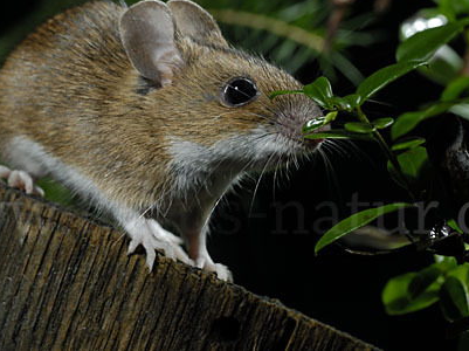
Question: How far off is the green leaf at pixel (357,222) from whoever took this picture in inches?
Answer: 8.7 inches

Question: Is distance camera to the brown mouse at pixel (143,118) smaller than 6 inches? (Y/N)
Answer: N

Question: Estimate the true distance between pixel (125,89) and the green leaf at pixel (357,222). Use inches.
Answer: 3.4 inches

